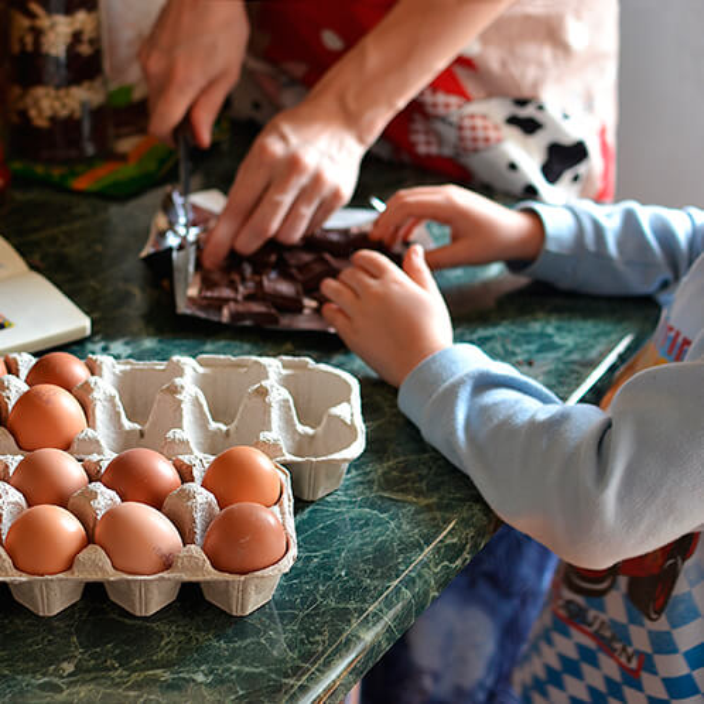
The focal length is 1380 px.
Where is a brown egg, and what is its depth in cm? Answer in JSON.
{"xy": [137, 539], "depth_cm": 75.4}
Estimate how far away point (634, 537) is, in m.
0.828
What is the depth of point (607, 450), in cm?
83.5
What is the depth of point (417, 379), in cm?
91.9
